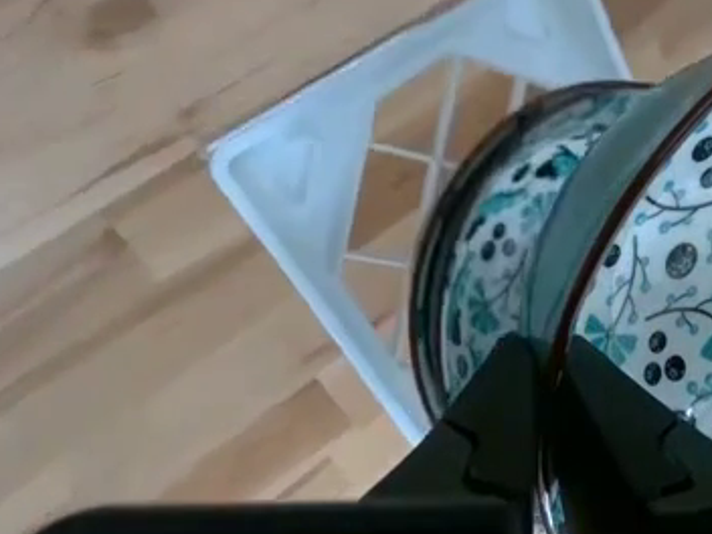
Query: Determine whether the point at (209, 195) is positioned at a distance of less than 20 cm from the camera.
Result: nope
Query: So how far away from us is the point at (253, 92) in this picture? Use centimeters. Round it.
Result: 34 cm
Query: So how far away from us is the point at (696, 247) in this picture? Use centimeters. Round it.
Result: 14 cm
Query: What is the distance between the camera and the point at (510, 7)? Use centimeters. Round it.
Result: 21 cm
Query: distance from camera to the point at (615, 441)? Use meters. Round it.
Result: 0.06 m
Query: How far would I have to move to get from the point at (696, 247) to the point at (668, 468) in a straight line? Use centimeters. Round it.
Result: 10 cm
